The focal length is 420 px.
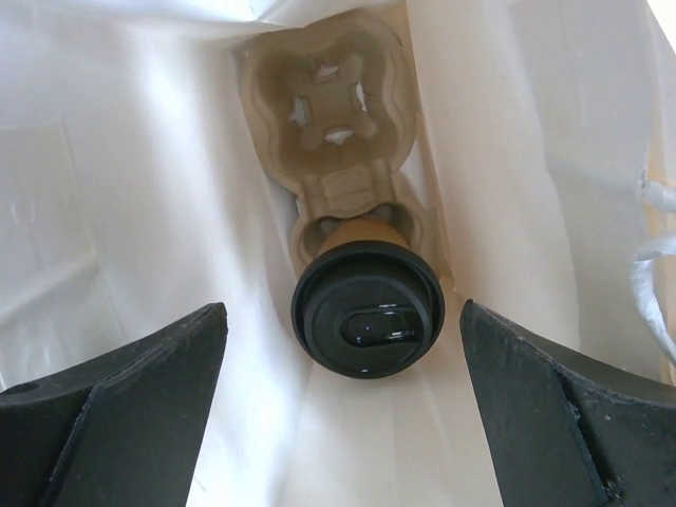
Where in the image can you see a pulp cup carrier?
[327,106]

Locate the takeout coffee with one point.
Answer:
(367, 308)

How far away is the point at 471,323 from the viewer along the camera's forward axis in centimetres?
14.5

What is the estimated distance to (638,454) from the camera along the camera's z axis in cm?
6.3

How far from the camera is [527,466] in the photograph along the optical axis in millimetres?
107

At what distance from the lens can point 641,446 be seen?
2.45 inches

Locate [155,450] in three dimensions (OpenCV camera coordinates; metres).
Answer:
(-0.049, 0.049, 0.106)

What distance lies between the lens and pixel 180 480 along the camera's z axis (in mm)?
122

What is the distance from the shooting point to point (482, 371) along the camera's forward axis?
0.447 ft

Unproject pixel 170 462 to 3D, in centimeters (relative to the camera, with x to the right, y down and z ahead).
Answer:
(-5.0, 5.7, 11.6)

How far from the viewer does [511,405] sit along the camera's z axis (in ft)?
0.38

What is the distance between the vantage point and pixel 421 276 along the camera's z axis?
0.20m

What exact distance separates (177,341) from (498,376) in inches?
3.63
